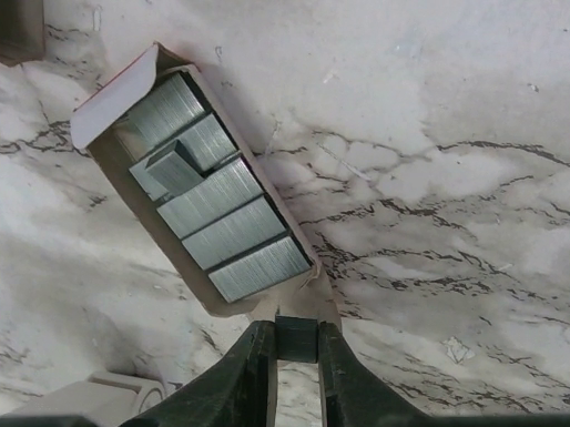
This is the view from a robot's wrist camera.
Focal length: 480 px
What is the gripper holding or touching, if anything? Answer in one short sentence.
It appears to be holding a small dark grey block between its fingertips.
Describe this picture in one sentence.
A gripper at the bottom of the view is above a white marble-patterned surface, near an open cardboard box filled with blocks of silvery metal staples.
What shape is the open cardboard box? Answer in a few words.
A long rectangle.
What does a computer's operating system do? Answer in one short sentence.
It manages the computer's hardware and lets other programs run.
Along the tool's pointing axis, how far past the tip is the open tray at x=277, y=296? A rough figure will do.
around 13 millimetres
